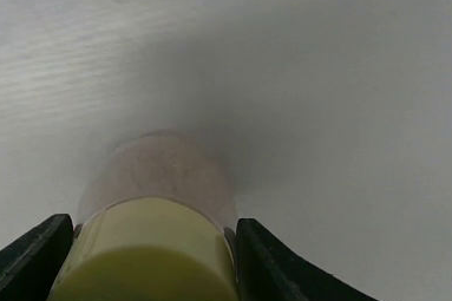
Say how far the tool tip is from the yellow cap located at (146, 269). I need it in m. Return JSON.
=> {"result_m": 0.046}
